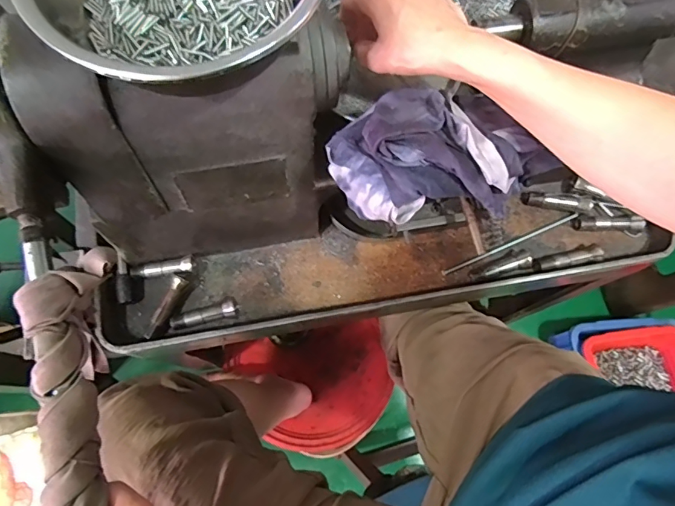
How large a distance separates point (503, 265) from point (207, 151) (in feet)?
1.206

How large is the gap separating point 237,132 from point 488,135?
196mm

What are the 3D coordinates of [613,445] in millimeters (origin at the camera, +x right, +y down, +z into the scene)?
(164, 114, 279)

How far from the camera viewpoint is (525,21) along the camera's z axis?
0.389m

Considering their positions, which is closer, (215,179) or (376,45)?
(376,45)

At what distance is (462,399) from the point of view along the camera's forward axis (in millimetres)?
464

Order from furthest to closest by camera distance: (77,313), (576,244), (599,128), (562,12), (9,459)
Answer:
(576,244), (9,459), (562,12), (77,313), (599,128)

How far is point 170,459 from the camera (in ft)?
1.288

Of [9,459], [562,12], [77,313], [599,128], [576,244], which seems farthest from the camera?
[576,244]

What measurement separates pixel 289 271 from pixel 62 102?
30.8cm

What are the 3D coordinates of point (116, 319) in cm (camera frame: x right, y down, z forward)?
(-25.0, 7.5, 53.5)

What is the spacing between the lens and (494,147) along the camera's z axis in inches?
13.94

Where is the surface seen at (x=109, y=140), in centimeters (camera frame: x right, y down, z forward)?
(-17.1, -8.4, 35.3)

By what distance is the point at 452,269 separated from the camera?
1.898 ft

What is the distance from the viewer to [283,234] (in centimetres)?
57.1

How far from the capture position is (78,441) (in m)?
0.304

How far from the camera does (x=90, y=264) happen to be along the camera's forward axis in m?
0.329

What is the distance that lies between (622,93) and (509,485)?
27.7 centimetres

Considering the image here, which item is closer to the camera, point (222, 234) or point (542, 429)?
point (542, 429)

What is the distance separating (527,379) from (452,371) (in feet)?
0.284

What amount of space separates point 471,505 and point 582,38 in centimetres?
38.0

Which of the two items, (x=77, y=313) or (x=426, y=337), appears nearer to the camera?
(x=77, y=313)

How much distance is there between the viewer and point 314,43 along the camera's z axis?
346mm
